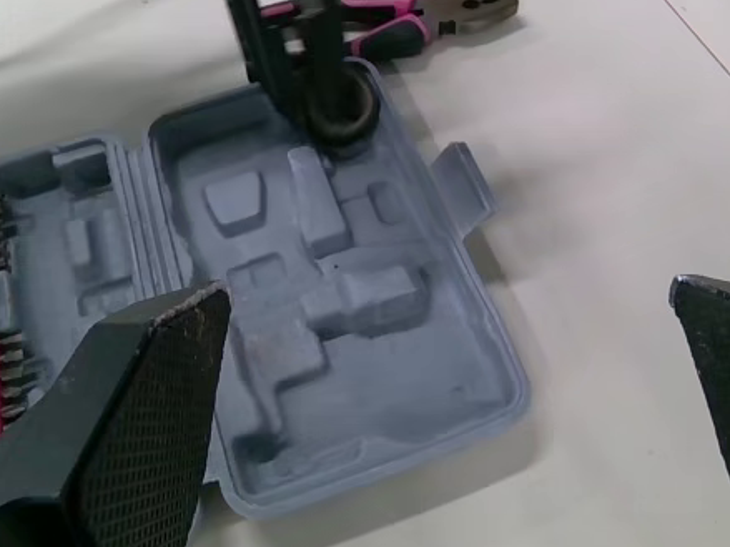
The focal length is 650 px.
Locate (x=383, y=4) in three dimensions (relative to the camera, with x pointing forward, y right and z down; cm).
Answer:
(35.2, 1.0, -14.9)

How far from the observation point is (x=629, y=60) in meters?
0.349

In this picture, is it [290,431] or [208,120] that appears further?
[208,120]

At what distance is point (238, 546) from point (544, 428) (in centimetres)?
12.4

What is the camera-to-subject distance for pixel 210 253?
0.297m

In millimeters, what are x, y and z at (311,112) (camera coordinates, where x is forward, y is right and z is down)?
(302, -24, -76)

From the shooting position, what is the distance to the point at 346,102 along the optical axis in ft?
0.998

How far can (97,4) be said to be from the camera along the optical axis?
1.284 ft

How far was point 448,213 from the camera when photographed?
28.2 cm

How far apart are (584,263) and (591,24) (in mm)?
161

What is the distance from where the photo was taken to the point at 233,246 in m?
0.299

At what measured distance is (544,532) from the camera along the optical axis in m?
0.240

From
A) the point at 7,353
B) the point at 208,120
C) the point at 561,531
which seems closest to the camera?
the point at 561,531

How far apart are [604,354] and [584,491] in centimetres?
5.7

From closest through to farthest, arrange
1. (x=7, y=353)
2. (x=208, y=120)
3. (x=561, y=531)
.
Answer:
(x=561, y=531) < (x=7, y=353) < (x=208, y=120)

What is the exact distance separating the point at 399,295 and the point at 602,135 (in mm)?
145

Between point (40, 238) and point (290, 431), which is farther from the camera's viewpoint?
point (40, 238)

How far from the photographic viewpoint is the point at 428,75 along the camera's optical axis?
34.9 centimetres

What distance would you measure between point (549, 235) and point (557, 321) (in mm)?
44

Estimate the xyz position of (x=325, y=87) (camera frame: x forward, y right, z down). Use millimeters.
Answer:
(294, -18, -85)

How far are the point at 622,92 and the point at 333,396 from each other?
0.732ft

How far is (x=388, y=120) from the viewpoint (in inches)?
12.54
